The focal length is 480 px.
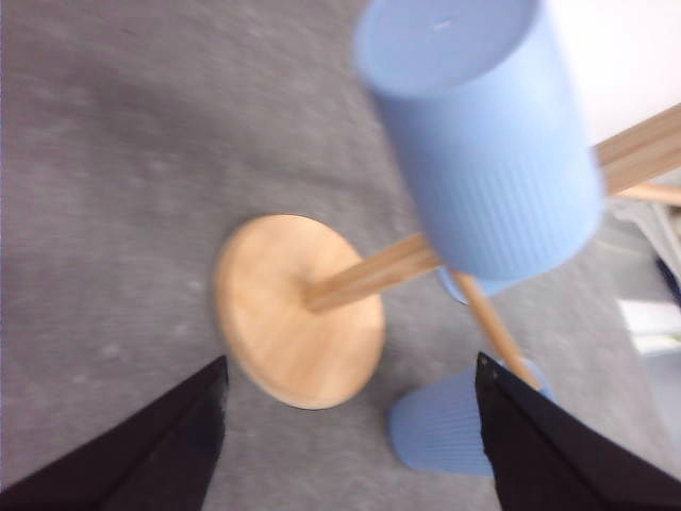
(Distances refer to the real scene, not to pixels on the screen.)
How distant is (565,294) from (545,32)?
657 millimetres

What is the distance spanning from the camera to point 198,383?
0.108 m

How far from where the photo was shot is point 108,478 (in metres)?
0.074

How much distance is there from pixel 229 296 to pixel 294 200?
0.123 m

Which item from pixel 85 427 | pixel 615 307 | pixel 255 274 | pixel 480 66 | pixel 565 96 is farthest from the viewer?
pixel 615 307

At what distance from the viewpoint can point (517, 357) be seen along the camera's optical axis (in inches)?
9.81

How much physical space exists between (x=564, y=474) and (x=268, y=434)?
27.2 centimetres

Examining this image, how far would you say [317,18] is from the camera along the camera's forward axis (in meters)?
0.547

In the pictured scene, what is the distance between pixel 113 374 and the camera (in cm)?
27.4

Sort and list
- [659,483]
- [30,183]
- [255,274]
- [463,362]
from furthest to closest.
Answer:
[463,362]
[255,274]
[30,183]
[659,483]

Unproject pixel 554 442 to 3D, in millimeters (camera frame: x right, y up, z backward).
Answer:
(35, -33, -85)

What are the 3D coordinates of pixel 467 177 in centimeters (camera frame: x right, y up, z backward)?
(3.9, 2.7, -16.7)

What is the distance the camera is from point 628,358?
0.793 metres

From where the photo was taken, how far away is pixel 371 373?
0.390m

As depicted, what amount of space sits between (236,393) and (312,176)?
0.211 m

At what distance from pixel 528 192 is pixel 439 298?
34.6 cm

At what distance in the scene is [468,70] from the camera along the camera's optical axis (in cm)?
13.5

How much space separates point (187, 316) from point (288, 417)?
0.325ft

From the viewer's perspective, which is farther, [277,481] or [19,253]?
[277,481]

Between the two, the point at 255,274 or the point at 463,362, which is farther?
the point at 463,362

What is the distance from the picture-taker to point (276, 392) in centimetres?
33.3

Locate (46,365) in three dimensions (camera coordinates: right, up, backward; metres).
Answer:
(-0.161, -0.058, -0.254)

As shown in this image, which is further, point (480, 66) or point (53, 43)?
point (53, 43)
